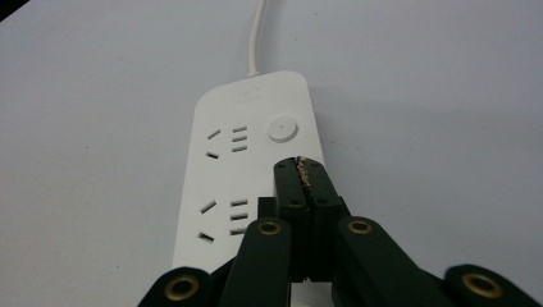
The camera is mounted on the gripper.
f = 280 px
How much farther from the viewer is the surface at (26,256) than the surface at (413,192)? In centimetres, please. 3.6 cm.
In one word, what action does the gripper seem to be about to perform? Pressing
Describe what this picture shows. A black robotic gripper is held over a white power strip with a cord, lying on a pale surface.
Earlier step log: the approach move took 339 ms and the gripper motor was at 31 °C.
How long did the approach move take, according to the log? The approach move took 339 ms.
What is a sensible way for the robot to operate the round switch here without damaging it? Press it gently, straight down
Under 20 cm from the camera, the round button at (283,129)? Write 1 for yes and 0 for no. 1
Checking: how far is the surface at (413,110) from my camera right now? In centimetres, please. 16.0 cm.
